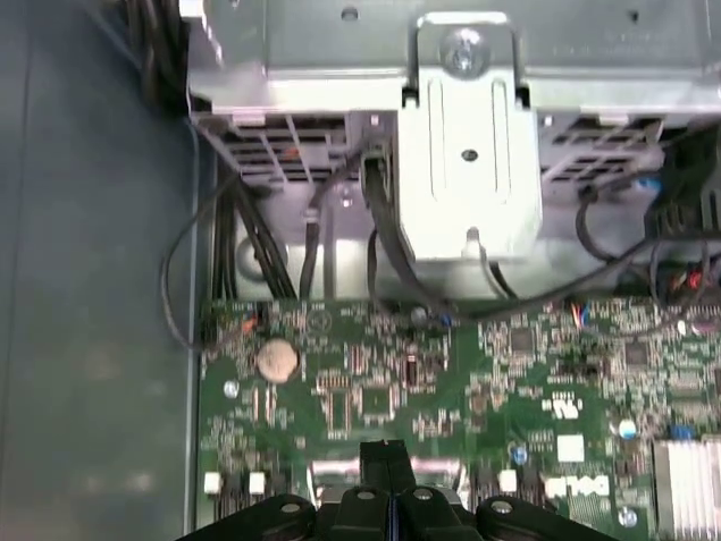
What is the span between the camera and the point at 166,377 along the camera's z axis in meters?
0.194

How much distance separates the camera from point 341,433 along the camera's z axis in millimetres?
222

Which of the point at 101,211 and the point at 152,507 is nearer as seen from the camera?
the point at 101,211

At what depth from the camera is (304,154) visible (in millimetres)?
202

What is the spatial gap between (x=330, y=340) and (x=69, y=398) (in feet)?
0.393

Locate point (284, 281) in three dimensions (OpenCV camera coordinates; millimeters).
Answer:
(-41, 6, 241)

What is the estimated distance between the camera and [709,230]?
0.528 feet

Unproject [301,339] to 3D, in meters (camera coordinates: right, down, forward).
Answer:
(-0.030, 0.035, 0.227)

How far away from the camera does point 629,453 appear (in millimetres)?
221

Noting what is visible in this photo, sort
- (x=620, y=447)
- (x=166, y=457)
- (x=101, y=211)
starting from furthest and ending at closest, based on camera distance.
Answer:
(x=620, y=447), (x=166, y=457), (x=101, y=211)

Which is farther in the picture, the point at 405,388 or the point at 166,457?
the point at 405,388

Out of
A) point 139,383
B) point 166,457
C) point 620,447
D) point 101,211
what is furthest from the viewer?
point 620,447

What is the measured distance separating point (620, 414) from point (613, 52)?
0.168 meters

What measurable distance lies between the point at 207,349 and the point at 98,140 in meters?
0.106

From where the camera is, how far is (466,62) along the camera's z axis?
0.514 ft

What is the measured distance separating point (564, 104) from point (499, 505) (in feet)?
0.430

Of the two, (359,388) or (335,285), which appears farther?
(335,285)

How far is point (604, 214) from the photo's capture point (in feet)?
0.817

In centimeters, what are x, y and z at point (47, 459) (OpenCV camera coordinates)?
(-8.5, 5.2, 12.1)

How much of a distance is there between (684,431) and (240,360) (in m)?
0.222

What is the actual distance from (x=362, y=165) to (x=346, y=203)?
7.3cm

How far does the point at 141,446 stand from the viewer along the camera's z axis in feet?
0.562

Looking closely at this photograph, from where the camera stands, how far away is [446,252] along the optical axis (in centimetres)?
14.9
